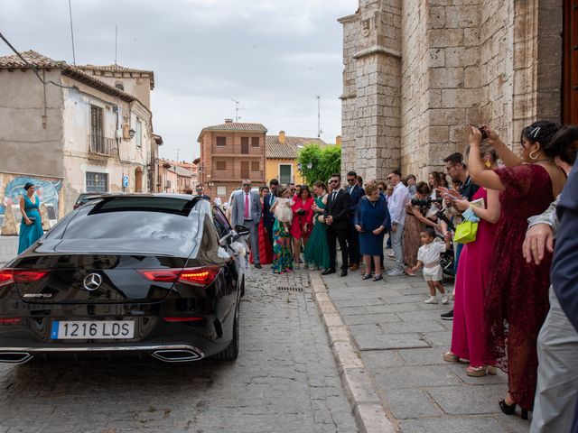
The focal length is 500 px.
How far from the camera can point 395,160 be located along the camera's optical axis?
46.4 feet

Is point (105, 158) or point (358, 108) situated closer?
point (358, 108)

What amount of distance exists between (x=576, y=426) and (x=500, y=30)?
9326 mm

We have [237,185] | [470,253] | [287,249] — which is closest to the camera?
[470,253]

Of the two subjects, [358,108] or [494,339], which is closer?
[494,339]

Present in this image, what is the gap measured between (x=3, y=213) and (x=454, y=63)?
55.3ft

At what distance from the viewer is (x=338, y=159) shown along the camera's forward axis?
51844mm

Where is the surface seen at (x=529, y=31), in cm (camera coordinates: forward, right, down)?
(730, 351, -270)

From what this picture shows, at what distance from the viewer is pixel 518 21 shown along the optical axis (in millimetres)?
7426

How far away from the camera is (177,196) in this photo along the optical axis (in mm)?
5102

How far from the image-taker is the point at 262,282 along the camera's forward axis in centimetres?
895

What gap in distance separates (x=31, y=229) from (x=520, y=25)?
31.7 feet

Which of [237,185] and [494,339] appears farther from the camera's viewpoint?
[237,185]

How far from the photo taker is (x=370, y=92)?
13844 millimetres

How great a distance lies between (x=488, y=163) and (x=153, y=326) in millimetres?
2742

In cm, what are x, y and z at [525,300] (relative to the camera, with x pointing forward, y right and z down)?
(311, 146, 52)

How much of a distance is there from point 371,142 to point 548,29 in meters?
6.93

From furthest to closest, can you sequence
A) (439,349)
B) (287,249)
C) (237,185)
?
1. (237,185)
2. (287,249)
3. (439,349)

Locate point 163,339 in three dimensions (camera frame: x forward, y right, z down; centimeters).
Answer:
(349, -88, 86)

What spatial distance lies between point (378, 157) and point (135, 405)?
37.0 feet

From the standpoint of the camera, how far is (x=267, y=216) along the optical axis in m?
11.4

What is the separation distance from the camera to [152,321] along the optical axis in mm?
3475

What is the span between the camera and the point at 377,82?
44.8ft
